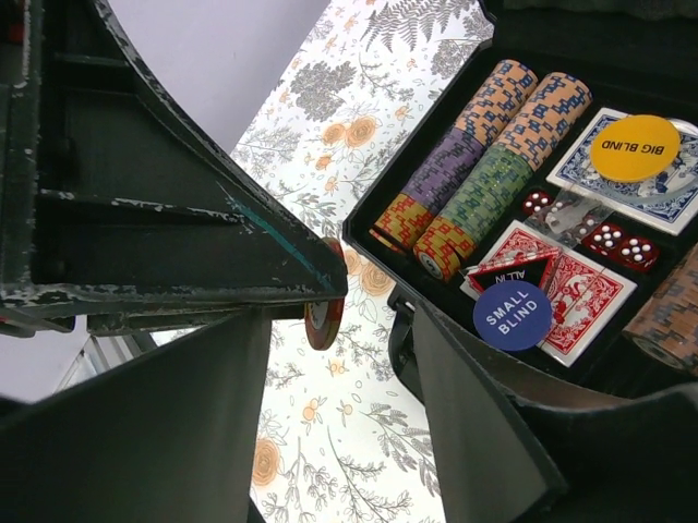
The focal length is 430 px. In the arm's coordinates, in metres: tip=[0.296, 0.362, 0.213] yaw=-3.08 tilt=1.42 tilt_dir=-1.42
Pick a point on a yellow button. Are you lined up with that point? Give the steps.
Yellow button: at (638, 146)
Going straight down, the gripper lands at: (341, 313)
Offset right in the image ≈ 0.126 m
Offset up in the image ≈ 0.135 m
Image right, in the arm's axes = (cos(yaw), sin(yaw)) = (cos(-3.08), sin(-3.08)) = (-0.998, -0.062)
Image up, in the arm's axes = (-sin(yaw), cos(yaw)) = (0.062, -0.998)
Move = offset right × image right + offset up × image up = 0.126 × (-0.998, -0.062) + 0.135 × (0.062, -0.998) = (-0.117, -0.143) m
Target = tip + move = (0.296, 0.362) + (-0.117, -0.143) = (0.179, 0.219) m
Distance to move = √((-0.117)² + (-0.143)²) = 0.185 m
Lined up (within 0.02 m)? 0.185 ≥ 0.02, so no
